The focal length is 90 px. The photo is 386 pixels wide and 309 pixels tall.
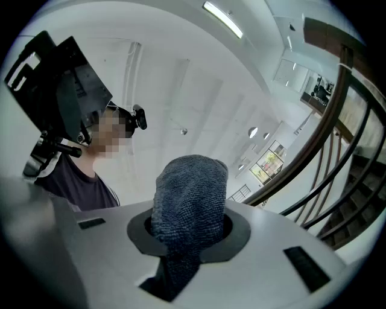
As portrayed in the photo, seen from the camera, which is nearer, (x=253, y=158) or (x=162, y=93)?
(x=162, y=93)

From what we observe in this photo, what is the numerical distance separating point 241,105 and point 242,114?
482 mm

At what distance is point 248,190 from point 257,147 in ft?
12.915

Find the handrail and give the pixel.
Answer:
(319, 127)

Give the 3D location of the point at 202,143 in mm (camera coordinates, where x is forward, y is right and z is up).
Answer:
(3928, 449, 368)

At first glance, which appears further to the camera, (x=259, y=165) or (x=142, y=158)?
(x=259, y=165)

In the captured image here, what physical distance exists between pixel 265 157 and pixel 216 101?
646.8 centimetres

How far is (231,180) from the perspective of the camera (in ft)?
23.860

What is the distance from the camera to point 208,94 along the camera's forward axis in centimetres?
250.7

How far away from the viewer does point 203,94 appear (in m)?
2.440

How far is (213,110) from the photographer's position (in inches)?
118.42

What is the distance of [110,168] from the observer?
2.363 meters

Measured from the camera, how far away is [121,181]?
2.973m

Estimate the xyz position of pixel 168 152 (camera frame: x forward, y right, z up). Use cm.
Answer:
(333.4, -87.6, -2.3)

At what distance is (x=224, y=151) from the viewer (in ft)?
17.805

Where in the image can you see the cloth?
(190,182)

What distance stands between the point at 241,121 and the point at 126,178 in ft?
18.862

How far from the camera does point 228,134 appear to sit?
14.367 ft

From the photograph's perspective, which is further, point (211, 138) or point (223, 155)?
point (223, 155)
